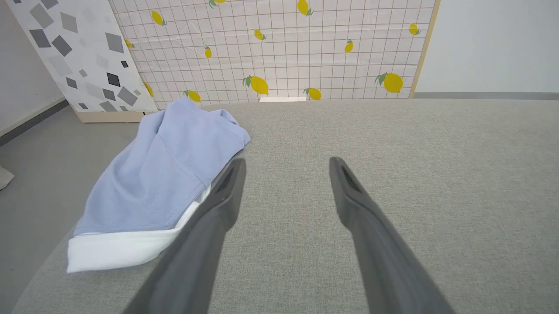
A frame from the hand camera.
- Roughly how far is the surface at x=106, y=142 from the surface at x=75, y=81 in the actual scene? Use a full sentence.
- From the surface at x=106, y=142 to the surface at x=75, y=81 it is 0.352 m.
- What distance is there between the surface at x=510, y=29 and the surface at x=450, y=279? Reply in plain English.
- Straight-line distance, the surface at x=510, y=29 to the surface at x=450, y=279: 1.290 m.
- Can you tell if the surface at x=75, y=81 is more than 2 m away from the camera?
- Nope.
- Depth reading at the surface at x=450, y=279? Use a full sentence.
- In camera coordinates, the surface at x=450, y=279 has a depth of 0.182 m.
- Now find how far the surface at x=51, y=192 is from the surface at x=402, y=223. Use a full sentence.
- The real-world distance between the surface at x=402, y=223 and the surface at x=51, y=192 is approximately 1.268 m.
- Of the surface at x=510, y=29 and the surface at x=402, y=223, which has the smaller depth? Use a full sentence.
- Of the two, the surface at x=510, y=29 and the surface at x=402, y=223, the one nearest the camera is the surface at x=402, y=223.
